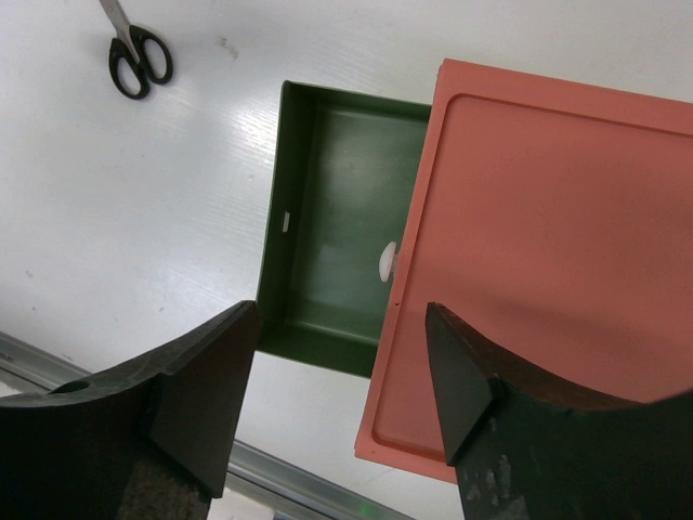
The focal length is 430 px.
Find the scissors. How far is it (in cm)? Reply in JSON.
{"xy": [131, 37], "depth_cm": 40.3}
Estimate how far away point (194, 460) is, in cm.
9.6
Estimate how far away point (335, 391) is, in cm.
44.1
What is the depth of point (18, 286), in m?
0.477
